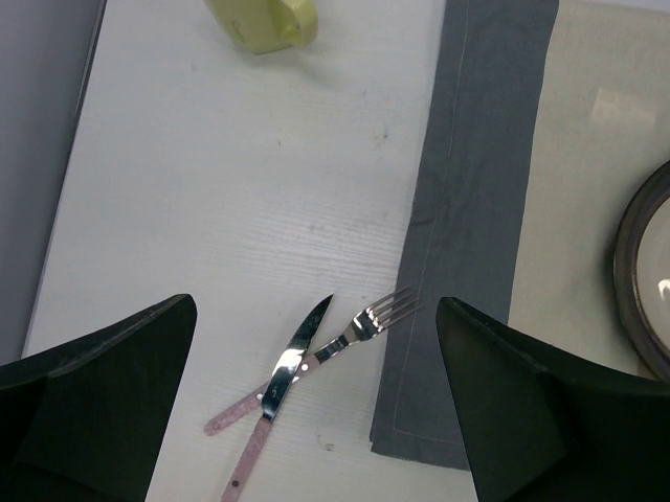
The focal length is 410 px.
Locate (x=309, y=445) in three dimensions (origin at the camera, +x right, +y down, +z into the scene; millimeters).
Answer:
(-18, 159, 345)

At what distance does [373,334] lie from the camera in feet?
1.15

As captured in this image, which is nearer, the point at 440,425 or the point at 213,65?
the point at 440,425

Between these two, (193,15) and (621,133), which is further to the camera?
(193,15)

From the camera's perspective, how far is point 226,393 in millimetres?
354

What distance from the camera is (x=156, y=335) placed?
11.7 centimetres

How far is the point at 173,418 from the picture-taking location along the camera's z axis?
35.5 cm

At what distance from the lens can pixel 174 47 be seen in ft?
1.27

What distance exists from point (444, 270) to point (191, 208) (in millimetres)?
232

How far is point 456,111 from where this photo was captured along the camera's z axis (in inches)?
14.14

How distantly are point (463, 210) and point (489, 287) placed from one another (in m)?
0.07

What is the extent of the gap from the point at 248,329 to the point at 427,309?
0.15 m

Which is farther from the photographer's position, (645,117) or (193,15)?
(193,15)

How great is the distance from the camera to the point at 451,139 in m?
0.36

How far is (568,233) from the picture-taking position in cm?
34.4

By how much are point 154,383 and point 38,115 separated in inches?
15.40

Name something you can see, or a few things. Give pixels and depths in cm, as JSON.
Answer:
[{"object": "matching fork", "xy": [363, 325], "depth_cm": 35.1}, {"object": "pink-handled steel knife", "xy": [274, 395], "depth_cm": 34.4}]

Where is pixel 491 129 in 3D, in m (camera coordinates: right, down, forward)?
(0.140, -0.112, 0.355)
